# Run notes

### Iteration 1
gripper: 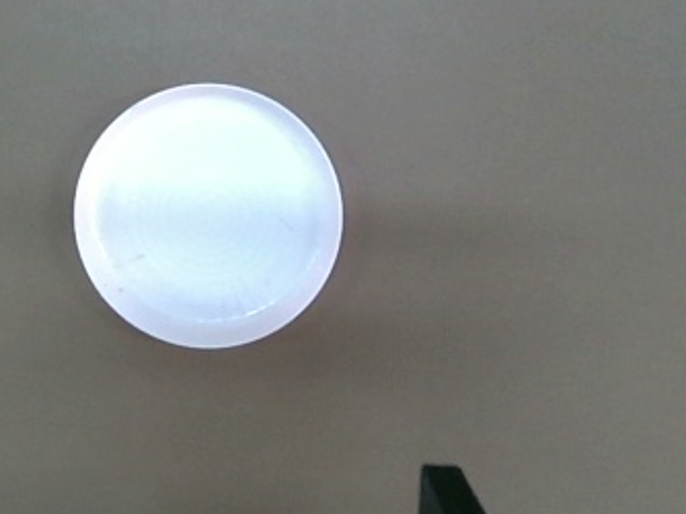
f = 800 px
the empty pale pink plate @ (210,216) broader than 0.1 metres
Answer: yes

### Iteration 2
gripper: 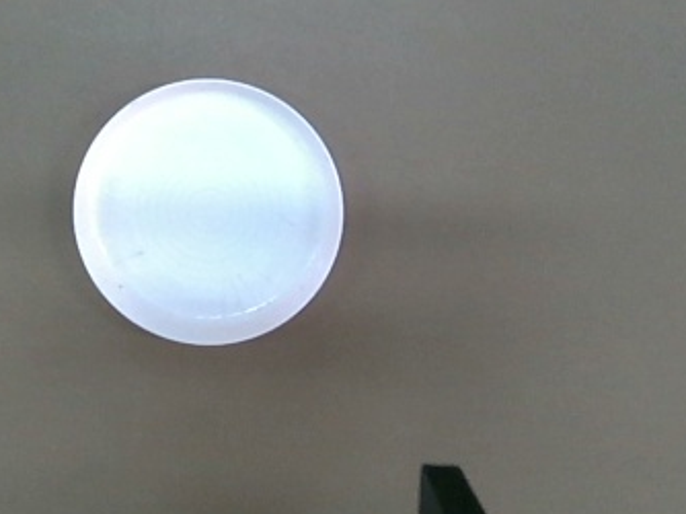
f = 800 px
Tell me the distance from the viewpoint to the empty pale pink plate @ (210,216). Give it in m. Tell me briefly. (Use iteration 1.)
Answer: The depth of the empty pale pink plate @ (210,216) is 0.555 metres.
